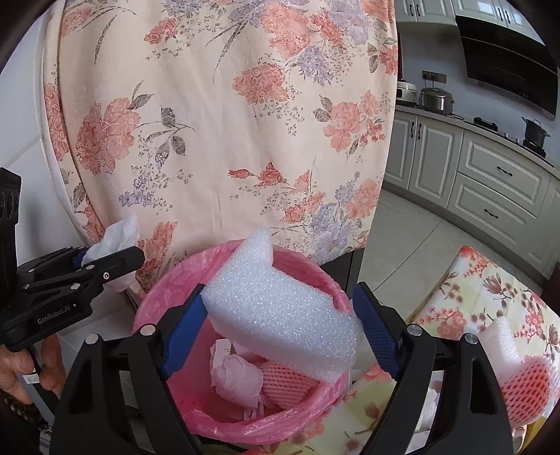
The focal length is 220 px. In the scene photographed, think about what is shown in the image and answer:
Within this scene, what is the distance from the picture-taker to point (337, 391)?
0.131 metres

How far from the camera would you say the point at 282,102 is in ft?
0.945

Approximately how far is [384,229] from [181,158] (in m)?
1.382

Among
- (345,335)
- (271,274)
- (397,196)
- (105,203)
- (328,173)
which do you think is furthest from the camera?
(397,196)

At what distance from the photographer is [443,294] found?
0.256 metres

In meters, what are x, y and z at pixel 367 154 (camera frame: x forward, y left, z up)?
(0.475, -0.211, 0.187)

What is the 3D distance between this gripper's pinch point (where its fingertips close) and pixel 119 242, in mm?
134

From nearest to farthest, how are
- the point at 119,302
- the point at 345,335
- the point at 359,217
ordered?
the point at 345,335 < the point at 119,302 < the point at 359,217

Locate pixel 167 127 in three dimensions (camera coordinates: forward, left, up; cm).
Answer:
(23.9, 15.5, 14.1)

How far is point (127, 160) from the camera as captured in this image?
0.672 ft

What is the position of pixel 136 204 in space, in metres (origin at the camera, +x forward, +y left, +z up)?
(0.233, 0.188, 0.034)

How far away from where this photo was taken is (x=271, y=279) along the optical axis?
0.108 m

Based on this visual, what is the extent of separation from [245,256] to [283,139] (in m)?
0.265

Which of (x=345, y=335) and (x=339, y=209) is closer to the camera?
(x=345, y=335)

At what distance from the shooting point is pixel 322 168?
16.52 inches

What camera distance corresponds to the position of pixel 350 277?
776 mm

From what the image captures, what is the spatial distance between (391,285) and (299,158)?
0.924 meters

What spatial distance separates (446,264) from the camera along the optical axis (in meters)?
1.023

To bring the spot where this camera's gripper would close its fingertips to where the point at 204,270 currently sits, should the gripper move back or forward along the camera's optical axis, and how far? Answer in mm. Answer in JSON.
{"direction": "forward", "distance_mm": 147}

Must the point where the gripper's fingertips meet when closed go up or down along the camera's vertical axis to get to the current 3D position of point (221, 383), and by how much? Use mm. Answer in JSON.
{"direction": "down", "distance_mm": 163}

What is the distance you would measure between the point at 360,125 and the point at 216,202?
1.137 ft

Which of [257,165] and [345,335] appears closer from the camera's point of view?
[345,335]

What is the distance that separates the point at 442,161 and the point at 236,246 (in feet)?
5.283

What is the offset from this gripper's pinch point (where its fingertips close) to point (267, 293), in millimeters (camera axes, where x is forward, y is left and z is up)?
(-28, 8, 7)

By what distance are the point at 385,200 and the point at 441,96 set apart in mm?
1016

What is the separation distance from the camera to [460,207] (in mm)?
1179

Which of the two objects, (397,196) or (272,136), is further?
(397,196)
